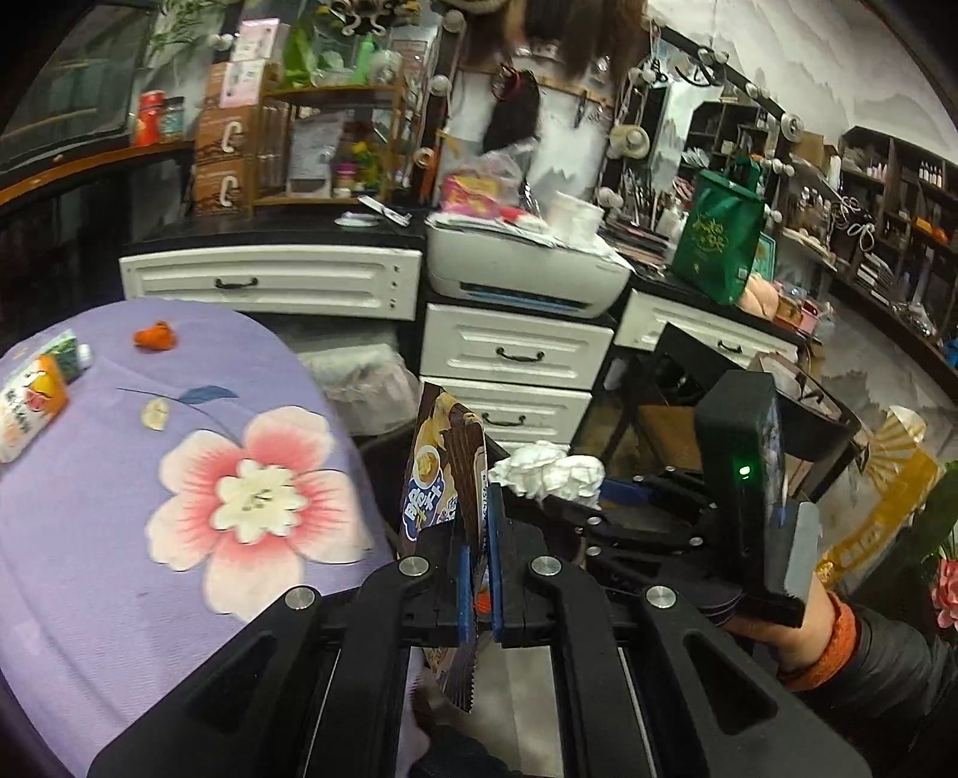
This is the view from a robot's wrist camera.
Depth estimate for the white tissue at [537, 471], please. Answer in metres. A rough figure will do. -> 0.24 m
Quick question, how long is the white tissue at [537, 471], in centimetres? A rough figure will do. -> 7 cm
